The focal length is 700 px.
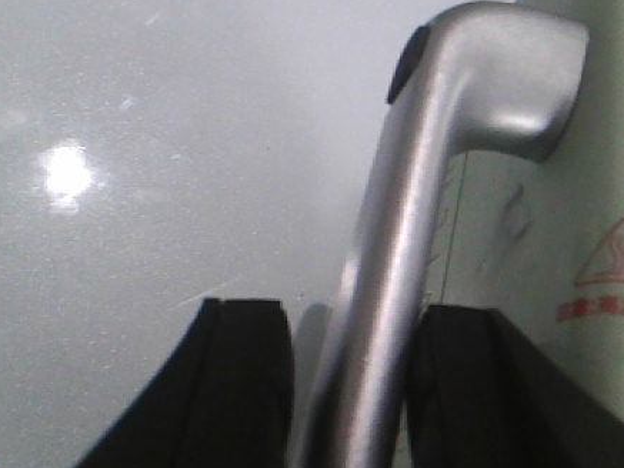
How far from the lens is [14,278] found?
1.008 ft

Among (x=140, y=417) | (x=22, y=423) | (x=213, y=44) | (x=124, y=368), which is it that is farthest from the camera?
(x=213, y=44)

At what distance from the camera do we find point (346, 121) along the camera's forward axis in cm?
42.0

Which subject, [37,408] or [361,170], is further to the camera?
[361,170]

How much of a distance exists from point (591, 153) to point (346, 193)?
0.882 ft

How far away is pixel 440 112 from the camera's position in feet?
0.430

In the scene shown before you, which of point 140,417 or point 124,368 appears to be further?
point 124,368

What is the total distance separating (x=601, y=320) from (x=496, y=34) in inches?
2.39

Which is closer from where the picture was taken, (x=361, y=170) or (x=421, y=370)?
(x=421, y=370)

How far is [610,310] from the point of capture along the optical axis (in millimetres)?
118

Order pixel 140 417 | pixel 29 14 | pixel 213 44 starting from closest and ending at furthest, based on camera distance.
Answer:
pixel 140 417 → pixel 29 14 → pixel 213 44

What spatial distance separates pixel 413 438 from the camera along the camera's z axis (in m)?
0.101

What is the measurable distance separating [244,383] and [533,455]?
0.121 ft

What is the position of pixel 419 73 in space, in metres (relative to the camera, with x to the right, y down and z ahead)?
(0.021, -0.032, 0.136)

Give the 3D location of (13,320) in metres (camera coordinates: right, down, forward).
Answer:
(-0.123, 0.035, 0.301)

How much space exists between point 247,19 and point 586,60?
299mm

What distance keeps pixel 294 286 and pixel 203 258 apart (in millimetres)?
50

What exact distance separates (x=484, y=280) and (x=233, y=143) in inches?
9.31

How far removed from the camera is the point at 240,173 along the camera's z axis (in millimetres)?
374

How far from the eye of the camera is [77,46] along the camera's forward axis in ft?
1.177

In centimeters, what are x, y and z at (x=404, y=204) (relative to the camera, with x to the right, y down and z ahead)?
(1.6, -0.5, 12.3)

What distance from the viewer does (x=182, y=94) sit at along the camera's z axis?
376mm

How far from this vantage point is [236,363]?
9.6 centimetres
